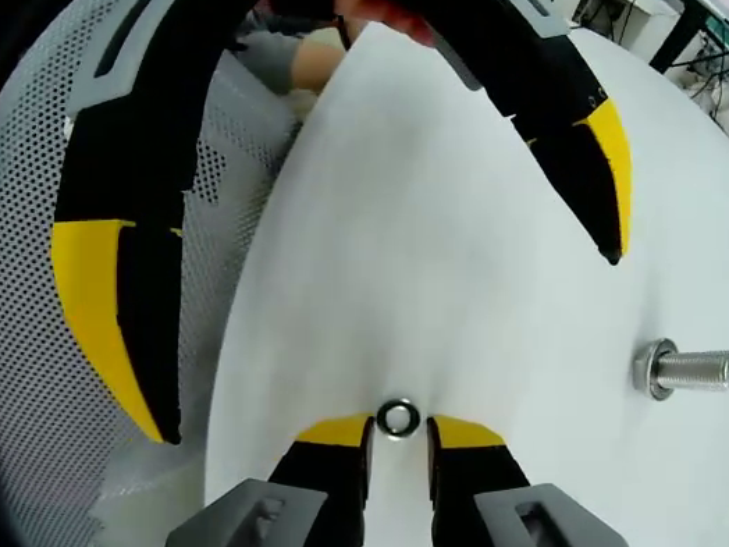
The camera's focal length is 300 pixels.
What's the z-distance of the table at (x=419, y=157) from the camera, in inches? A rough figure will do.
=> 6 inches
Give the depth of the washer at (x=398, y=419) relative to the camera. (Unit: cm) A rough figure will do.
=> 12 centimeters
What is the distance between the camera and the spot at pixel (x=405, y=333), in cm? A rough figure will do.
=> 13 centimeters
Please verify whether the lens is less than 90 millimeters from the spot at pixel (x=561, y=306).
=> No
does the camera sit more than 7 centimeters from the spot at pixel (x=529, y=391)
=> Yes
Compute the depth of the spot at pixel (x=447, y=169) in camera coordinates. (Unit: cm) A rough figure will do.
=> 15 centimeters
